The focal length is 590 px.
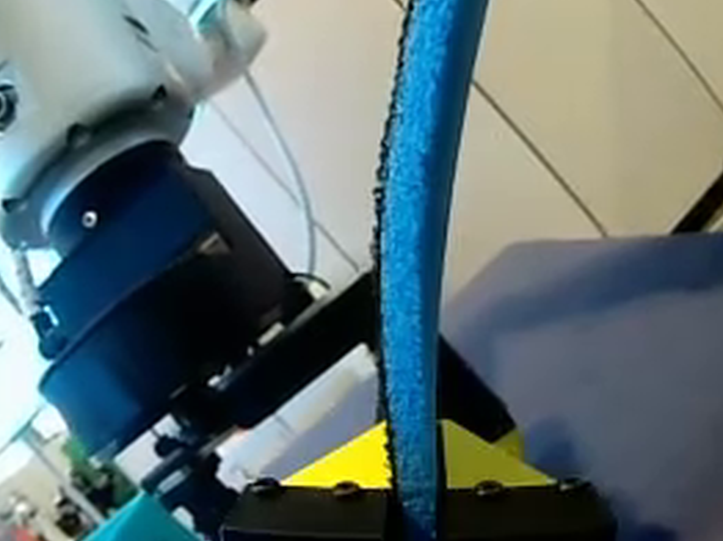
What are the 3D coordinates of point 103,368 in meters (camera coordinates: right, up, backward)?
(-0.074, -0.029, -0.154)

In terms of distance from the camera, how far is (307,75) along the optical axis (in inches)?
84.57

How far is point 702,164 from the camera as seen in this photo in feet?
7.079

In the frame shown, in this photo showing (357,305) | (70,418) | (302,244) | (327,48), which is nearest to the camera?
(70,418)

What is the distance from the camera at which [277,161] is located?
2235mm

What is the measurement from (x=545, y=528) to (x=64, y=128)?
170 millimetres

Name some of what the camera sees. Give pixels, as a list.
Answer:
- insole (426,53)

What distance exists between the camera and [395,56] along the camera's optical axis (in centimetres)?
211.0

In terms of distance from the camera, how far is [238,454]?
1874 mm

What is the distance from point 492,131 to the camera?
2.145 metres

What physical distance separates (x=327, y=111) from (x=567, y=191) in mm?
992

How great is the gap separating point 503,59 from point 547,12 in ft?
0.923

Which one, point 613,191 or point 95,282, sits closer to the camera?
point 95,282

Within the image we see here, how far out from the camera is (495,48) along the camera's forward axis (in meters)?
2.096

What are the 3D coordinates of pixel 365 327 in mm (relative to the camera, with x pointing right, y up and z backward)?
(1, -19, -199)

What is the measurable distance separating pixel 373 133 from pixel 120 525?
181.0cm

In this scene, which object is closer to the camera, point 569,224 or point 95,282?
point 95,282

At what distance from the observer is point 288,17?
2107mm
